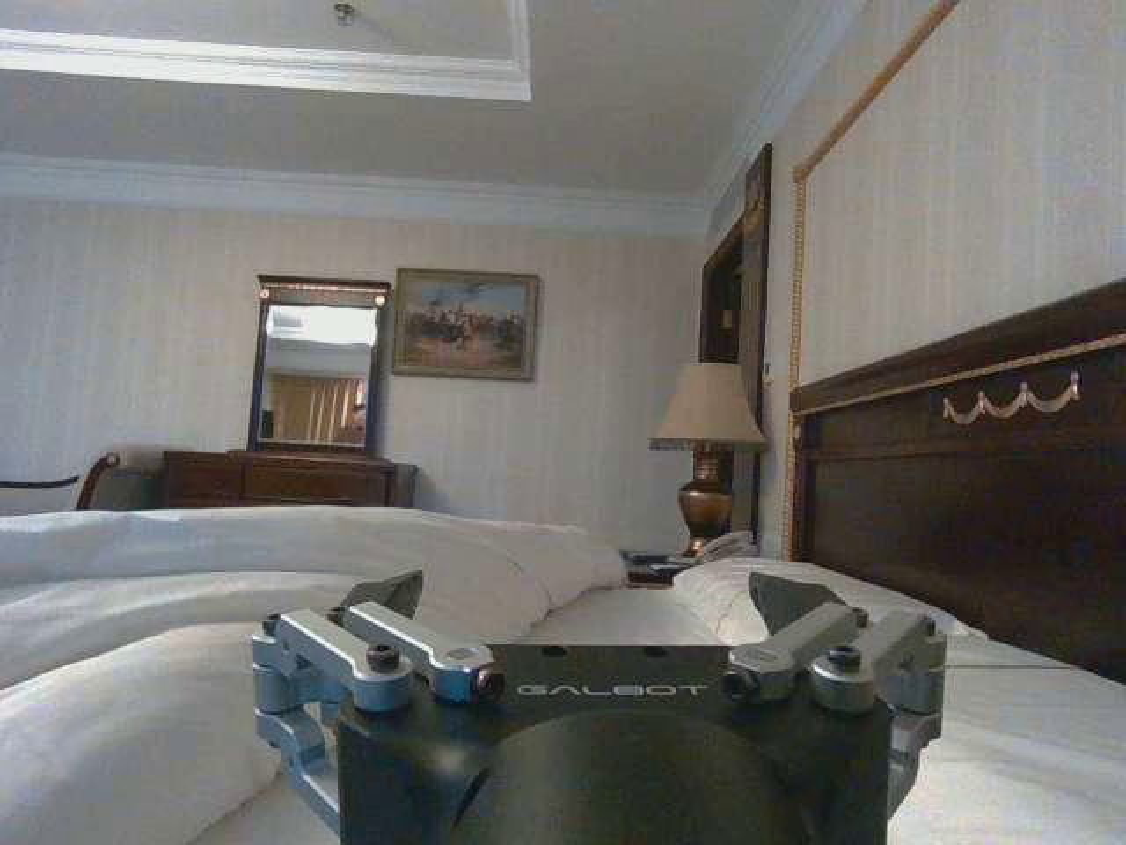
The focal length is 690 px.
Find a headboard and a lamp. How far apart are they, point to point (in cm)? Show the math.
Headboard: pixel (991, 518), depth ~ 116.6 cm
Lamp: pixel (709, 421), depth ~ 238.8 cm
Offset in the image plane ~ 27.2 cm
Depth offset = 238.8 - 116.6 = 122.2 cm
Straight-line distance = sqrt(offset in the image plane**2 + depth offset**2) = sqrt(27.2**2 + 122.2**2) = 125.2 cm
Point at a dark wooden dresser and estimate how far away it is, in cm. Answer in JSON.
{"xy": [201, 479], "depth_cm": 328.3}
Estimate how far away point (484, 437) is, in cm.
378.5
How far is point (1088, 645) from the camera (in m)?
0.94
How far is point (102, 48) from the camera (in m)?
2.87
